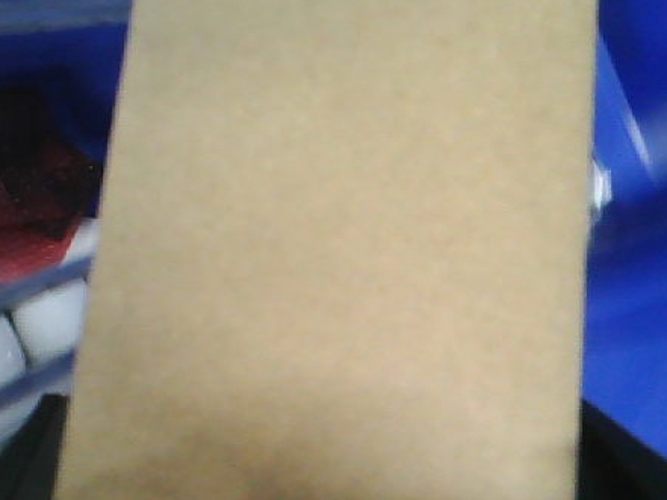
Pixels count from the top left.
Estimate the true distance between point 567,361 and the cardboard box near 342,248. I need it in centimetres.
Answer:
2.8 cm.
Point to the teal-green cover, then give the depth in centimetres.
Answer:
The camera can't see the teal-green cover from here.
